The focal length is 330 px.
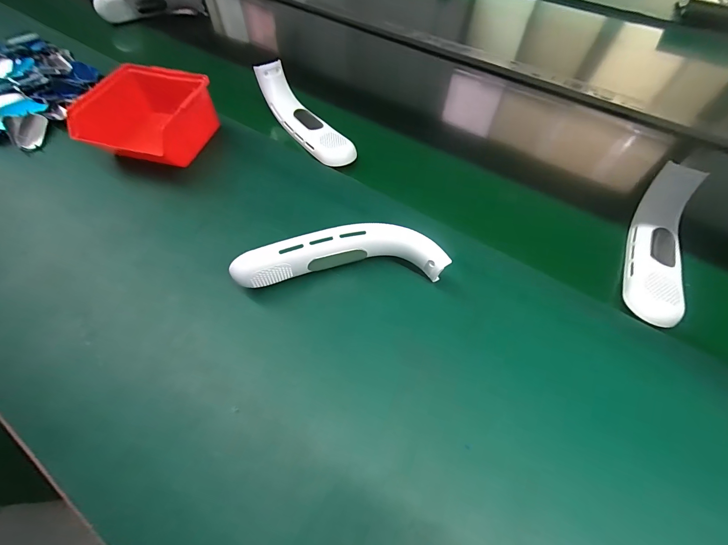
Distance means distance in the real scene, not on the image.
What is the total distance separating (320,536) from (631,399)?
27.5cm

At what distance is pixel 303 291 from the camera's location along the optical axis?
0.33 m

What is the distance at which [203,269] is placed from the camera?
335 millimetres

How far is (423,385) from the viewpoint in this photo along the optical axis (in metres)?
0.28

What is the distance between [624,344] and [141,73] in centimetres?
64.1

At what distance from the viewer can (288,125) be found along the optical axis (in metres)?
0.48

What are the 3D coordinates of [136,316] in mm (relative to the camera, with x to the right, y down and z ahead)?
(-207, 40, 300)

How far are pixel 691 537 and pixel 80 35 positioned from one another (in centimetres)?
114.0

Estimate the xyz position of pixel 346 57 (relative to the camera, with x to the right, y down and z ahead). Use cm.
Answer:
(-10.6, -127.7, 196.2)

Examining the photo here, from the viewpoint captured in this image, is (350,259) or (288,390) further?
(350,259)

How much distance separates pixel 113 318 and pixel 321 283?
18.8cm

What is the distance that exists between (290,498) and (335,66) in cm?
222.1

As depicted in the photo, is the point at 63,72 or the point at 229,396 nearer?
the point at 229,396

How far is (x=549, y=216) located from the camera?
0.41 meters

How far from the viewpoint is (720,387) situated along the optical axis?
0.959ft

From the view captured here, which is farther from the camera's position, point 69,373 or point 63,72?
point 63,72

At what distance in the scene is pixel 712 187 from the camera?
1.34m

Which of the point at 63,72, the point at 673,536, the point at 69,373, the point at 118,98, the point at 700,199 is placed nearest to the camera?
the point at 673,536

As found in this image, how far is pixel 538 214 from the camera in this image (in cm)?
41.8

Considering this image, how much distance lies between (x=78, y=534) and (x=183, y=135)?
106.2 cm

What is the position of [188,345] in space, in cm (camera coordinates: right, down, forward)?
(-15.6, 6.4, 29.4)

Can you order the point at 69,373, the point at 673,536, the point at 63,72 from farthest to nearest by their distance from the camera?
the point at 63,72
the point at 69,373
the point at 673,536

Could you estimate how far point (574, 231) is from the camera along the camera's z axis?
0.40 m
